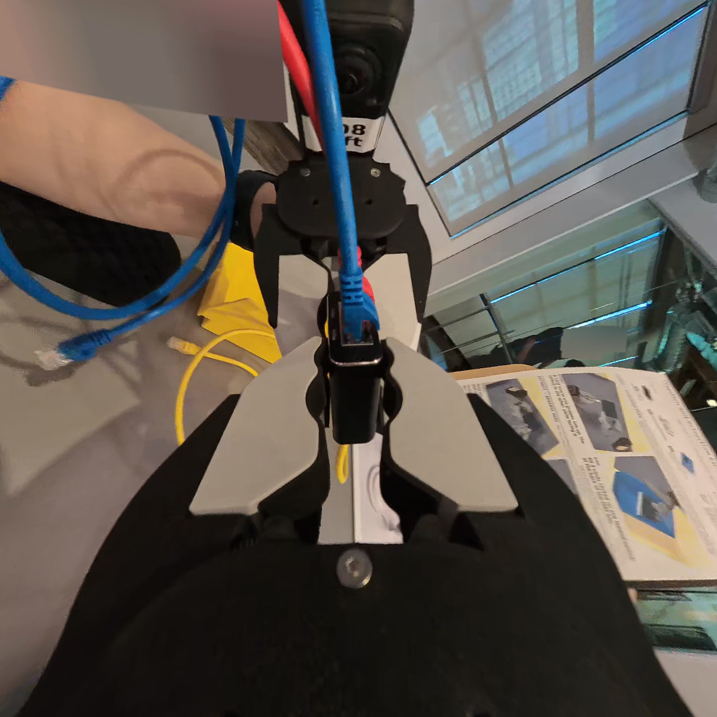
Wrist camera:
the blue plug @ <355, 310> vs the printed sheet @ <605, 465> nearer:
the blue plug
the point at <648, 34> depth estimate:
212 cm
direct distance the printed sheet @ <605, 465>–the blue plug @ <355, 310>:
48 cm
